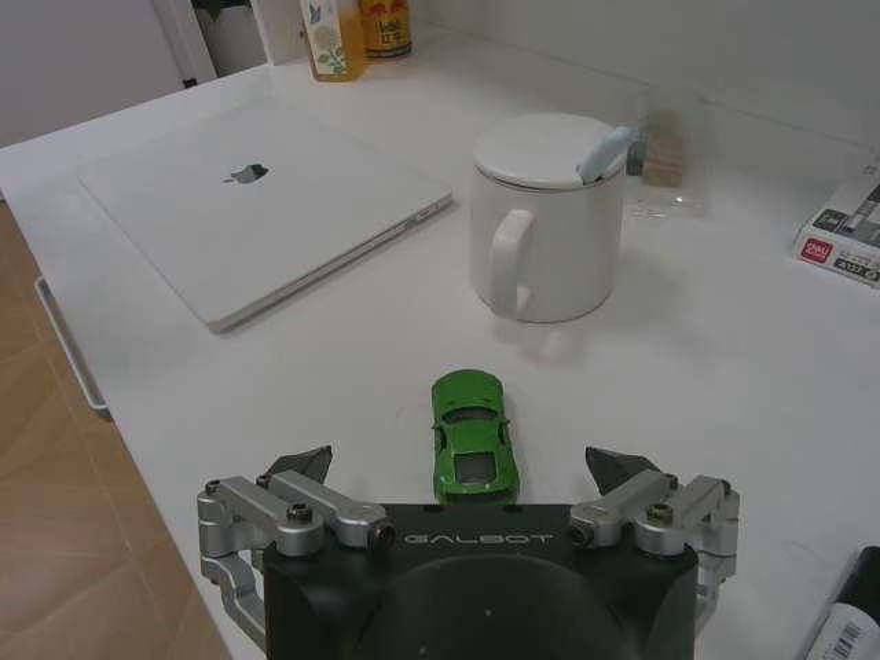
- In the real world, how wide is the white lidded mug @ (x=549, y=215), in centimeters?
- 8.5 centimeters
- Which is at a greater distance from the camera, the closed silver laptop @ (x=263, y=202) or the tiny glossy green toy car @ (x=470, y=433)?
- the closed silver laptop
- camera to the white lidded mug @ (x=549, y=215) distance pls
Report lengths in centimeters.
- 27.5 centimeters
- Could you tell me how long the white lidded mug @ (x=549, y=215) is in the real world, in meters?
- 0.123 meters
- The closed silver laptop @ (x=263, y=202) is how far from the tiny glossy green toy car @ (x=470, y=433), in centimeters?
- 28.4 centimeters
